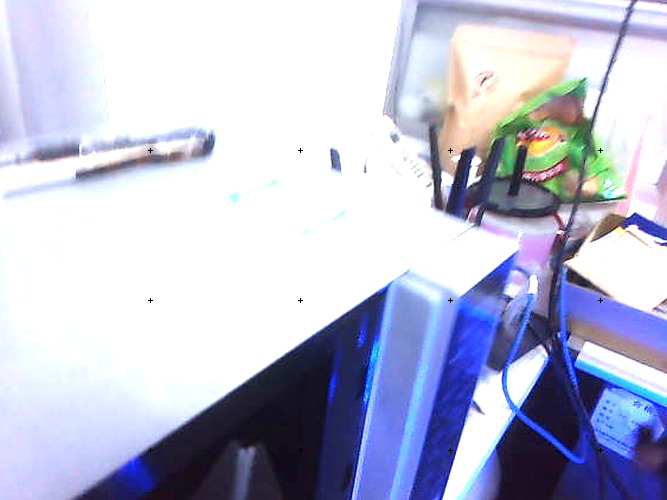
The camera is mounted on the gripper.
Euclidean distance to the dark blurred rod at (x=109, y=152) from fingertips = 30 cm
